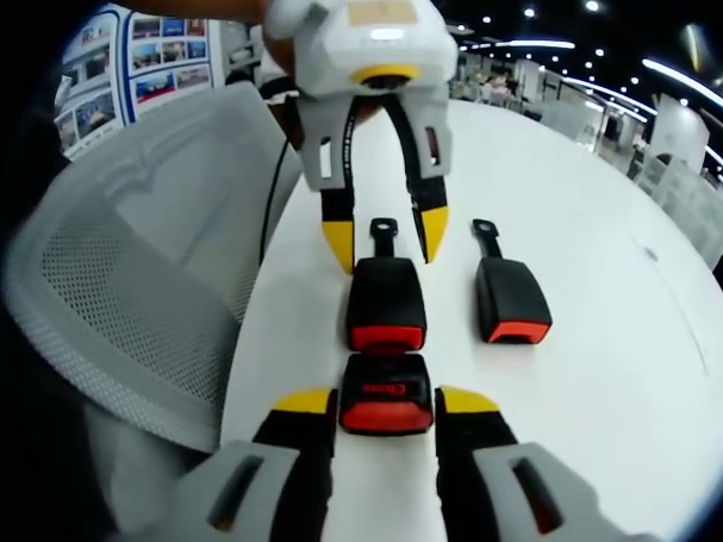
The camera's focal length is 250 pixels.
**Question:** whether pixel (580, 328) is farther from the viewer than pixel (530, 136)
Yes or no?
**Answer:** no

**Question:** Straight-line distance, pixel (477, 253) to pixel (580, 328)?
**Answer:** Around 13.2 centimetres, point to point.

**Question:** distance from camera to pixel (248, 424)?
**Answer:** Roughly 13.2 centimetres.

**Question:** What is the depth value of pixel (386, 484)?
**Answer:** Around 10.6 centimetres.

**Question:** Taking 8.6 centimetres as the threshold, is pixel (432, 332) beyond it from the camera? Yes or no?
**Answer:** yes

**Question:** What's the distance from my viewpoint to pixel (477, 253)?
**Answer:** Approximately 23.5 centimetres.

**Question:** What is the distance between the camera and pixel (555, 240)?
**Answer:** Pixel (555, 240) sits about 24.9 centimetres away.

